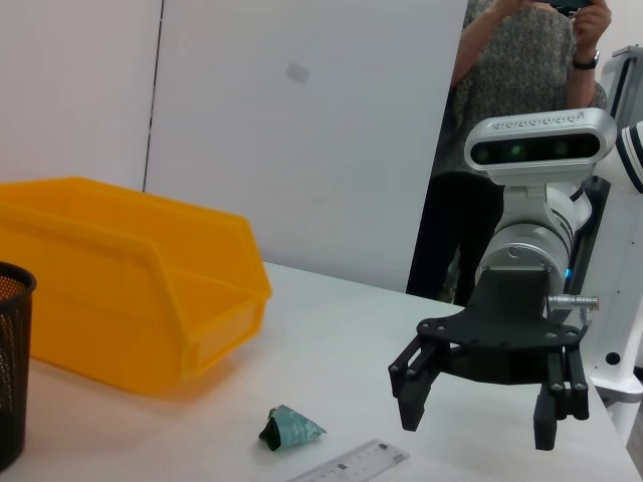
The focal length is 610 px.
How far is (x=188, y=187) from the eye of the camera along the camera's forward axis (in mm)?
881

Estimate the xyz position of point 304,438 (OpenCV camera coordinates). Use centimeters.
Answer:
(-0.7, 13.3, 41.9)

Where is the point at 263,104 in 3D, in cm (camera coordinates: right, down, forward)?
(-7.0, -19.1, 84.4)

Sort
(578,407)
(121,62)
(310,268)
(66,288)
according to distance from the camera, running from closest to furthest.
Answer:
(578,407) < (66,288) < (121,62) < (310,268)

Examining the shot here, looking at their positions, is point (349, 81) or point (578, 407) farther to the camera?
point (349, 81)

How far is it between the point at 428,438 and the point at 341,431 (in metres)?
0.067

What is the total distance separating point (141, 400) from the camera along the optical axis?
449 millimetres

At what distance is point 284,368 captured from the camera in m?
0.540

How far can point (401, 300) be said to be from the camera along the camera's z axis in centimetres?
78.5

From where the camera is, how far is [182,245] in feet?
1.799

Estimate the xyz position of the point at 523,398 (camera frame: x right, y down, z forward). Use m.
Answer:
(0.191, 0.141, 0.563)

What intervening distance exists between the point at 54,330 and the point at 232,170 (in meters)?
0.447

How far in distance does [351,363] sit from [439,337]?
223 millimetres

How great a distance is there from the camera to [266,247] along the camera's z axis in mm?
884

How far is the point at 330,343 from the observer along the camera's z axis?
2.003ft

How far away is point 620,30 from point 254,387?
2.013 m

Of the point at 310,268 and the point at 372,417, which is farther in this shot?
the point at 310,268

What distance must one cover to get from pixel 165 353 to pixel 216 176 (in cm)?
48.1

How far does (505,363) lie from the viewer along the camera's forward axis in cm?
34.8

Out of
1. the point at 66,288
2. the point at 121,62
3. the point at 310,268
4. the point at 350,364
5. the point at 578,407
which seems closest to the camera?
the point at 578,407

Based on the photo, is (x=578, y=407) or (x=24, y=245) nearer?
(x=578, y=407)

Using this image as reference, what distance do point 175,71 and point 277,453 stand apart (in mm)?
603

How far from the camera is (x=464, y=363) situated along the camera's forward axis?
1.175 feet
